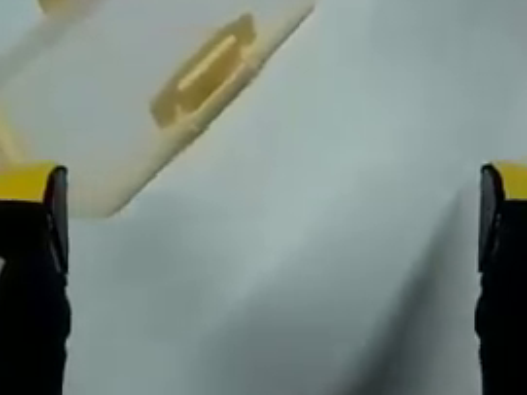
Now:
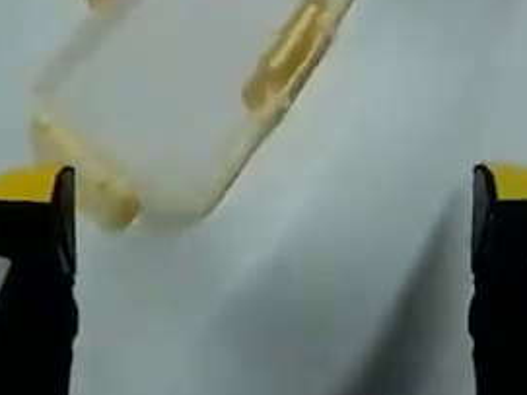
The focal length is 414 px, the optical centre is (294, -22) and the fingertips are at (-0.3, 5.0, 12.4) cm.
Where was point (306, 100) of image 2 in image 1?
[221, 124]
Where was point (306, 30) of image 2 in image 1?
[222, 58]
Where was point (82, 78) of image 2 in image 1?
[29, 75]
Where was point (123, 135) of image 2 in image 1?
[52, 132]
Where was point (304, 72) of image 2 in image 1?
[222, 98]
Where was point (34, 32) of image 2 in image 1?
out of view
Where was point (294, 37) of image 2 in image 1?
[207, 64]
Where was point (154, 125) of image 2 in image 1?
[80, 127]
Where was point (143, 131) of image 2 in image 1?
[70, 131]
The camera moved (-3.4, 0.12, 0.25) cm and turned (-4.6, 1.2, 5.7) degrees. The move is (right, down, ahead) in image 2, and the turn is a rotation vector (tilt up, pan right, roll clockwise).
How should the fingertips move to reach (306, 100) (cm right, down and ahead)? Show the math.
Match in image 1: (221, 124)
Lens distortion: small
Corrected for the turn = (221, 124) rotated by (4.6, -1.2, -5.7) degrees = (227, 95)
Disparity in x = 227 - 306 = -79 px
Pixels from centre = 227 - 294 = -67 px
Depth = (focal length * move right - pixels from centre * move ahead) / disparity = (414 * (-3.4) - (-67) * 0.25) / (-79) = (-1407.6 - (-16.75)) / (-79) = -1390.85 / (-79) = 17.6 cm
Right of the camera = (x - centre x) * depth / focal length = (306 - 294) * 17.6 / 414 = 0.5 cm
Down from the camera = (y - centre y) * depth / focal length = (100 - (-22)) * 17.6 / 414 = 5.2 cm
From the fingertips = (right, down, depth) - fingertips = (0.5, 5.2, 17.6) - (-0.3, 5.0, 12.4) = (0.8, 0.2, 5.2) cm
Would the fingertips close on that exact spot? no
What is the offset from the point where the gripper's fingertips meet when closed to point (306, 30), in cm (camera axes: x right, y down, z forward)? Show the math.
Match in image 1: (222, 58)
Lens distortion: small
Corrected for the turn = (222, 58) rotated by (4.6, -1.2, -5.7) degrees = (221, 31)
Disparity in x = 221 - 306 = -85 px
Pixels from centre = 221 - 294 = -73 px
Depth = (focal length * move right - pixels from centre * move ahead) / disparity = (414 * (-3.4) - (-73) * 0.25) / (-85) = (-1407.6 - (-18.25)) / (-85) = -1389.35 / (-85) = 16.3 cm
Right of the camera = (x - centre x) * depth / focal length = (306 - 294) * 16.3 / 414 = 0.5 cm
Down from the camera = (y - centre y) * depth / focal length = (30 - (-22)) * 16.3 / 414 = 2.0 cm
From the fingertips = (right, down, depth) - fingertips = (0.5, 2.0, 16.3) - (-0.3, 5.0, 12.4) = (0.8, -3.0, 3.9) cm
Would the fingertips close on that exact spot? no
